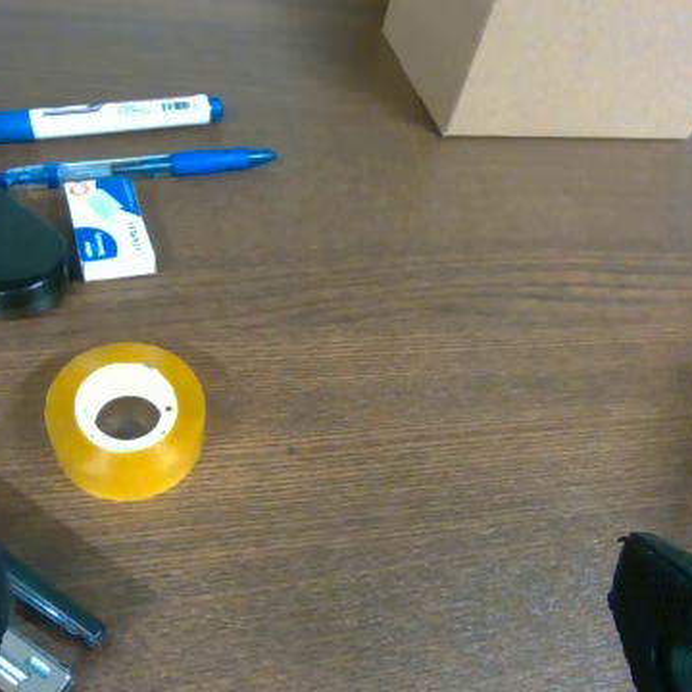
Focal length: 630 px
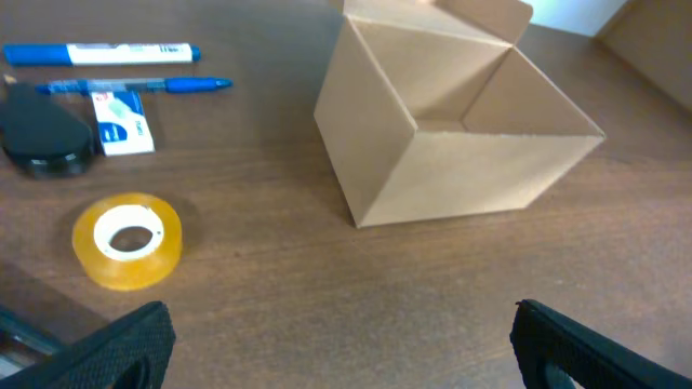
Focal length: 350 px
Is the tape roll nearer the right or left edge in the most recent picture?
Left.
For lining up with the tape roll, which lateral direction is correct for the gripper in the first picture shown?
Left.
